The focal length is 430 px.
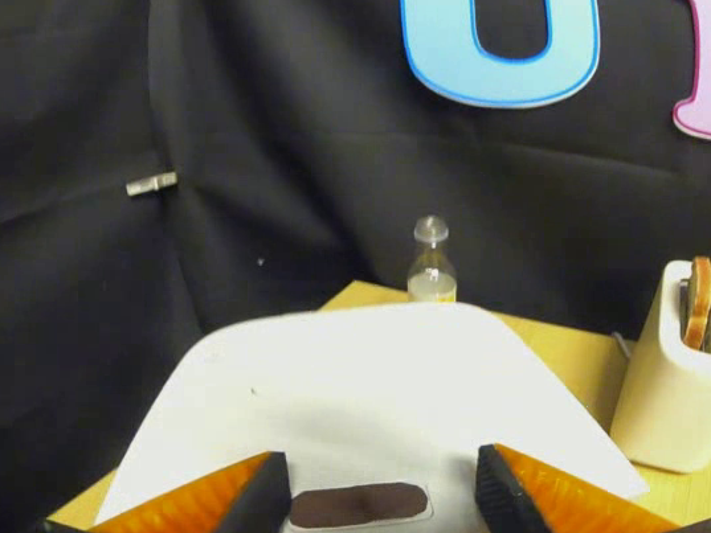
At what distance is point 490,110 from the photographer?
1.758 feet

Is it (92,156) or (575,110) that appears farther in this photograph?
(92,156)

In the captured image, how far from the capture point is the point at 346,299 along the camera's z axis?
72.0 centimetres

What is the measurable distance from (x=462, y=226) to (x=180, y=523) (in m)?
0.605

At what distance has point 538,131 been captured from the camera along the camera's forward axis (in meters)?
0.519

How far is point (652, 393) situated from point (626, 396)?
0.222 feet

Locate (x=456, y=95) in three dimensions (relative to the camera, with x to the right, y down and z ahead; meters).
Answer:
(0.141, -0.279, 0.550)

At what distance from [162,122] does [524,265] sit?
75.4 centimetres

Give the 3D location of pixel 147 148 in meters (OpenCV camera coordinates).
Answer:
(-0.428, -0.275, 0.766)

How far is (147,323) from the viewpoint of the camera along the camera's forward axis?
2.758 ft

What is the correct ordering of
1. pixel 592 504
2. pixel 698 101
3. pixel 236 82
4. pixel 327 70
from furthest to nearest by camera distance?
pixel 236 82
pixel 327 70
pixel 698 101
pixel 592 504

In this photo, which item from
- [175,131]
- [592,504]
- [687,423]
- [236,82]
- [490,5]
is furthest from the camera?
[175,131]

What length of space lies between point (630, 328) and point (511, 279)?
8.81 inches

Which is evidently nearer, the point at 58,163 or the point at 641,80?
the point at 641,80

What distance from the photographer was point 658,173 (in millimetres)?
458

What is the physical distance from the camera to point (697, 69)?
361mm

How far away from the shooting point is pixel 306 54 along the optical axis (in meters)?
0.618

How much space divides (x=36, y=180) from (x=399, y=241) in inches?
26.38

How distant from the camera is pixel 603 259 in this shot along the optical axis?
0.552 meters

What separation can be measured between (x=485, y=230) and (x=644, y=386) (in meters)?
0.371

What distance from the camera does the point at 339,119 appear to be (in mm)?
648

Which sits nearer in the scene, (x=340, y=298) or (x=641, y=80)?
(x=641, y=80)

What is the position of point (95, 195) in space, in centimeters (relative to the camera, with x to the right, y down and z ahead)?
(-50.1, -15.9, 69.9)
